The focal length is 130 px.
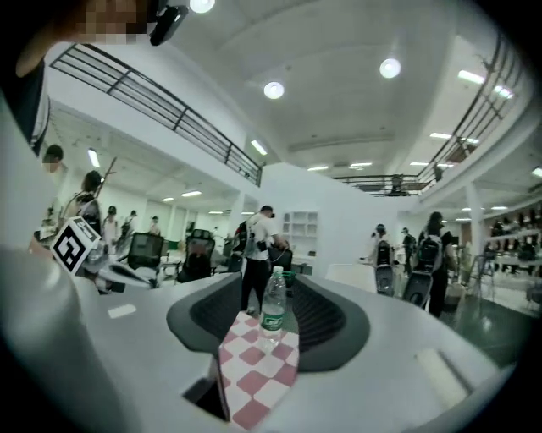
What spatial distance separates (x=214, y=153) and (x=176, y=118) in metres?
1.13

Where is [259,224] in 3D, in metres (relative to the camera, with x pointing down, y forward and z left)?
(0.147, 1.550, 0.119)

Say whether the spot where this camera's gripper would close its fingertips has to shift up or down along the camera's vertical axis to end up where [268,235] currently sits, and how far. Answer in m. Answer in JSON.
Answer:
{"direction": "down", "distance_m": 0.231}

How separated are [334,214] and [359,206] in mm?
623

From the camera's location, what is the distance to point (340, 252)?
8.293 ft

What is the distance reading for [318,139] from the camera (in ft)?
15.87

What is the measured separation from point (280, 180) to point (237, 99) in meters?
2.67

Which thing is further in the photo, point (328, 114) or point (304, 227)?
point (328, 114)

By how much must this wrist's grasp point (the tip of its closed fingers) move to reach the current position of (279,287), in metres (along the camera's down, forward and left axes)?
(0.208, 0.297, -0.044)

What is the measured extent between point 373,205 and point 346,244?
112.0 cm

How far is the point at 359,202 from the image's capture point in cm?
257.4

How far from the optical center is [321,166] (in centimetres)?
627.6

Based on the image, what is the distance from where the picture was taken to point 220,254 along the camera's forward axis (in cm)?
238.8

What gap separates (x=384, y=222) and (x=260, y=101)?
4979 mm

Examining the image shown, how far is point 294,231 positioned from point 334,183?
1.53 m

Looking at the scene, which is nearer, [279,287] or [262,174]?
[279,287]

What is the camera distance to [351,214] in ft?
8.51

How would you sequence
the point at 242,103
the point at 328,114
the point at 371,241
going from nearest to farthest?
the point at 371,241
the point at 242,103
the point at 328,114

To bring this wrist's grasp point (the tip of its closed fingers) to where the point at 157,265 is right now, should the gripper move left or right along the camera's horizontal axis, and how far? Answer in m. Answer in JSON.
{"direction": "left", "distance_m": 1.348}

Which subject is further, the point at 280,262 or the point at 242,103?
the point at 242,103

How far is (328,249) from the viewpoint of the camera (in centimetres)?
264.2

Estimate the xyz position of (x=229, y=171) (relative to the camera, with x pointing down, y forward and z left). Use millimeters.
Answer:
(-980, 2878, 931)

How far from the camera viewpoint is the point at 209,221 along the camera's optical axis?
21.541 feet

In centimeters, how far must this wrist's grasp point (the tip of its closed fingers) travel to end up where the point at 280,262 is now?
169.0

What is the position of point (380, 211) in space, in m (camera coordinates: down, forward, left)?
(-0.034, 2.357, -2.521)

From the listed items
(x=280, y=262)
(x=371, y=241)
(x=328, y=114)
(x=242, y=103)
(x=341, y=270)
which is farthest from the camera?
(x=328, y=114)

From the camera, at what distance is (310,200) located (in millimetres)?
3047
